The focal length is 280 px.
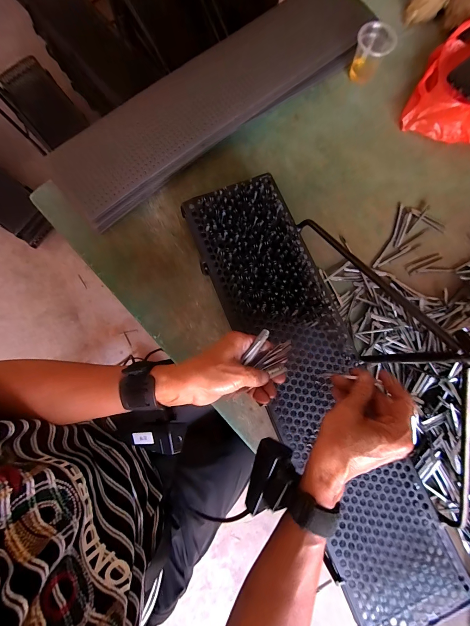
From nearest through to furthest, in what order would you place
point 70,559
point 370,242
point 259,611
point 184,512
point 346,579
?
point 70,559
point 259,611
point 346,579
point 184,512
point 370,242

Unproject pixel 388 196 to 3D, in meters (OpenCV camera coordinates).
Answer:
(0.270, -0.206, 0.490)

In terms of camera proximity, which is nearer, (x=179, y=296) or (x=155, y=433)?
(x=155, y=433)

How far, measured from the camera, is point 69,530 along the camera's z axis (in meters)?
0.21

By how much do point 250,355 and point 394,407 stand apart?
0.15m

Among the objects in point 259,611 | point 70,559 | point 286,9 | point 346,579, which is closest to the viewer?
point 70,559

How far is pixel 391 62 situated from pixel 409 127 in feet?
0.54

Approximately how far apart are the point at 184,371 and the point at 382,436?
192mm

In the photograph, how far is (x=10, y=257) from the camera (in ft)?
3.27

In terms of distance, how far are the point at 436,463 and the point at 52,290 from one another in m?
1.17

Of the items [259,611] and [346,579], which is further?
[346,579]

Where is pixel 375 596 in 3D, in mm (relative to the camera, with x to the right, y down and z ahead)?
(162, 329, 322)

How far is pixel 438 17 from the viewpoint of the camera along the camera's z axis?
1.804 ft

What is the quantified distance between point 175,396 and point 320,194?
0.42 metres

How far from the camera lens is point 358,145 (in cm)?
51.4

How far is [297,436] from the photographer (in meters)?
0.35

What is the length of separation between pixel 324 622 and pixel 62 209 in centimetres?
125.2

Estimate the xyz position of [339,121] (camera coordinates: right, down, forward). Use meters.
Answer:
(0.197, -0.361, 0.524)

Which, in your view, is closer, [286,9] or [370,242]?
[370,242]

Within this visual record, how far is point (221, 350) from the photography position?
11.43 inches

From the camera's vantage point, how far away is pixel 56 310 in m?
1.01

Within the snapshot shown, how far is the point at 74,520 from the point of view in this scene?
223mm

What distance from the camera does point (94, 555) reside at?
239mm
